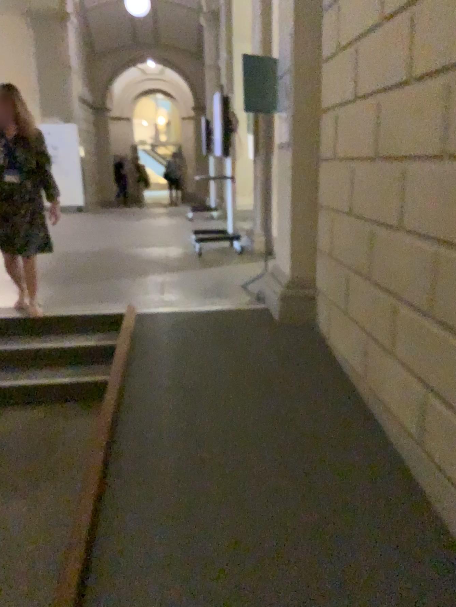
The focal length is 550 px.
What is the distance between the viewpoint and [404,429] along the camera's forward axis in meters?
2.27

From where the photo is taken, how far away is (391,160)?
231 centimetres

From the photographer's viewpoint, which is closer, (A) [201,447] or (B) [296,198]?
(A) [201,447]

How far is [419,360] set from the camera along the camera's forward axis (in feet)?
6.91

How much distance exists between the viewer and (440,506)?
77.6 inches

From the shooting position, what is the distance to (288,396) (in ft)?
9.41

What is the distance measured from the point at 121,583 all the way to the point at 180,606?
0.21m

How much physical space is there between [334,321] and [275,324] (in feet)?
1.91

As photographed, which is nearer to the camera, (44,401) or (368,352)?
(368,352)

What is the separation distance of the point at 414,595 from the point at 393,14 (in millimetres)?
2128

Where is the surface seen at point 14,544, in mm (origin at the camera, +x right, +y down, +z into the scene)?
(-841, 951, 2185)

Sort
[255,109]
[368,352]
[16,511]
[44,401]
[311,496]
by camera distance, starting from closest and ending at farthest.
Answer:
[311,496], [16,511], [368,352], [44,401], [255,109]

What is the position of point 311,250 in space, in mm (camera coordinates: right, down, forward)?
(574, -365, 3788)

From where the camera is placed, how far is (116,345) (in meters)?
3.43

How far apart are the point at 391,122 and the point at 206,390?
1582mm

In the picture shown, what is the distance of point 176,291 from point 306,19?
2.23 m

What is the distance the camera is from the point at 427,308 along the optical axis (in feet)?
6.64

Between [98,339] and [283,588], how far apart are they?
2.41 metres

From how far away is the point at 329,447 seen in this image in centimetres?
242

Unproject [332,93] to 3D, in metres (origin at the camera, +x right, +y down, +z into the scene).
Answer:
(0.60, -1.20, 3.16)

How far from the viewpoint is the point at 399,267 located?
228 centimetres

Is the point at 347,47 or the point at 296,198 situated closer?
the point at 347,47

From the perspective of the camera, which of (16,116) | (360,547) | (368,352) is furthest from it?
(16,116)
